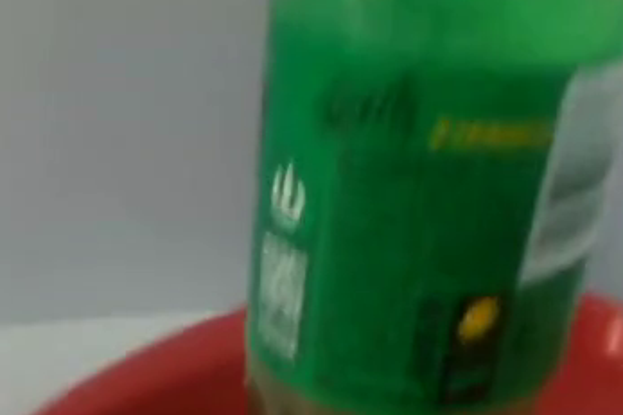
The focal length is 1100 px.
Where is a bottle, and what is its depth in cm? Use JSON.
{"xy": [465, 4], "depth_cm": 15.6}
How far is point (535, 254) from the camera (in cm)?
17.4
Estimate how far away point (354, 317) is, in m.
0.18
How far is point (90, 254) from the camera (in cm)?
37.7
